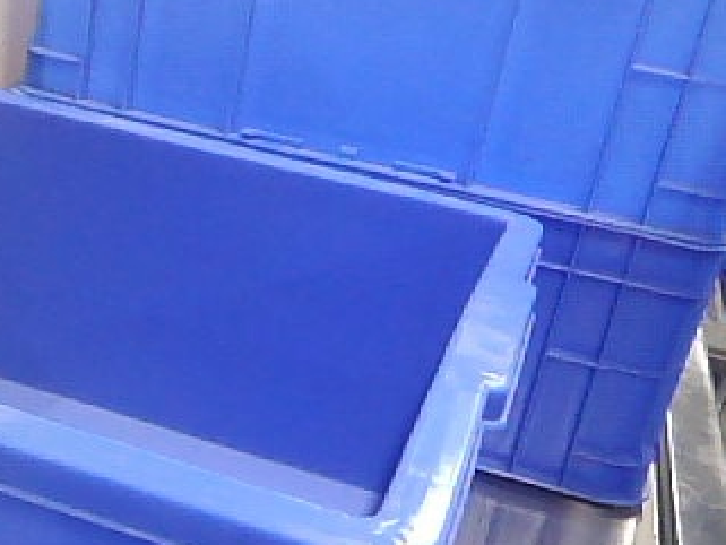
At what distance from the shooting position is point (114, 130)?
1.959 ft

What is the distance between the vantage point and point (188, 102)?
2.120 ft

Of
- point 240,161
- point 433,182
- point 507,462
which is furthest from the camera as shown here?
point 507,462

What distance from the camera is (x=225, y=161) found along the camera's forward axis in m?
0.588

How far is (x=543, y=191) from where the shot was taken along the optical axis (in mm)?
623

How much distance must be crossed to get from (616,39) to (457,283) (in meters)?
0.148

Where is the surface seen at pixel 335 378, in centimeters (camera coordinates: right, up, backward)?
(-1.4, -5.7, -60.1)

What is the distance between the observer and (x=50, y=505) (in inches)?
10.56

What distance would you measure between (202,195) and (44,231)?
0.098 metres

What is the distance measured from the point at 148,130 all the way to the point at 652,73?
10.25 inches

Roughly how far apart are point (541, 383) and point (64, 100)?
0.324 metres

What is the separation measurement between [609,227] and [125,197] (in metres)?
0.259

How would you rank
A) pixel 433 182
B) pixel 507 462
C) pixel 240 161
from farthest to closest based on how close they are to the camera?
1. pixel 507 462
2. pixel 433 182
3. pixel 240 161

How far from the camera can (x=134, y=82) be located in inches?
25.56

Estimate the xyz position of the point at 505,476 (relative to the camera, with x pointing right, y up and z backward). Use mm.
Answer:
(85, -122, -677)

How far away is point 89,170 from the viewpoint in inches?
23.81

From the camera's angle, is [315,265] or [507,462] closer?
[315,265]

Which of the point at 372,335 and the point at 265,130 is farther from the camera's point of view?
the point at 265,130

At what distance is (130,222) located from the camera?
606 millimetres

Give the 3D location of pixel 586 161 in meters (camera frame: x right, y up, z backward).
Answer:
(0.117, 0.058, -0.615)

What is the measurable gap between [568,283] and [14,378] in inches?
12.65

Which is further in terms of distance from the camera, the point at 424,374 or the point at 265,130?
the point at 265,130

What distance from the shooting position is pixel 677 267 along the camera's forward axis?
0.622 metres
